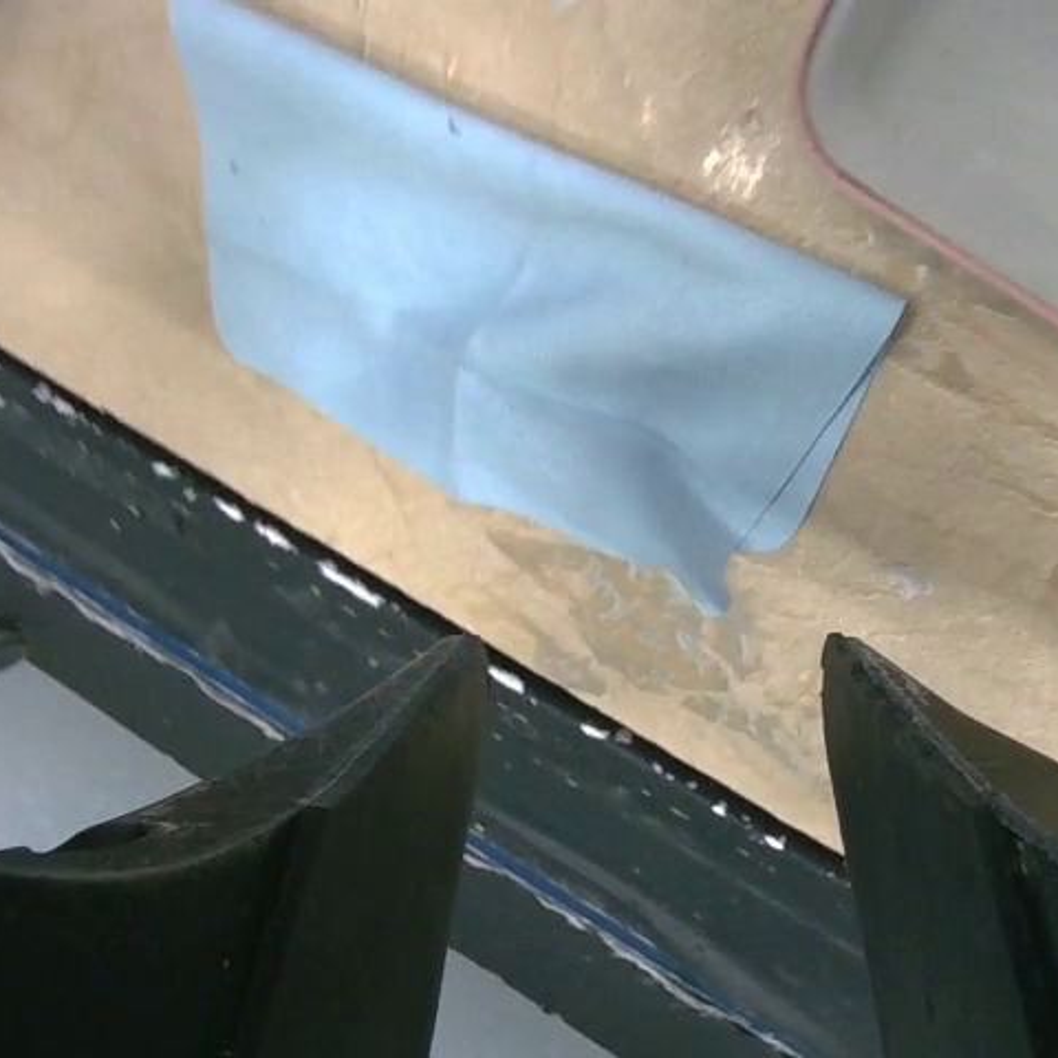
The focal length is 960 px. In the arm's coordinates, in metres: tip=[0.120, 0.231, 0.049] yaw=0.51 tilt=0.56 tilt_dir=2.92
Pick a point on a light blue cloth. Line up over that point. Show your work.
Light blue cloth: at (578, 347)
Spot straight below the gripper: (746, 585)
Error right in the image ≈ -0.033 m
Error up in the image ≈ 0.044 m
Image right, in the arm's axes = (cos(yaw), sin(yaw)) = (cos(0.51), sin(0.51)) = (0.873, 0.488)
Image up, in the arm's axes = (-sin(yaw), cos(yaw)) = (-0.488, 0.873)
Move = error right * image right + error up * image up = -0.033 * (0.873, 0.488) + 0.044 * (-0.488, 0.873) = (-0.050, 0.022) m
Target = tip + move = (0.120, 0.231) + (-0.050, 0.022) = (0.070, 0.253) m
Length of the move = sqrt((-0.050)^2 + 0.022^2) = 0.055 m
Lined up before the move (within 0.02 m)? 0.055 >= 0.02, so no
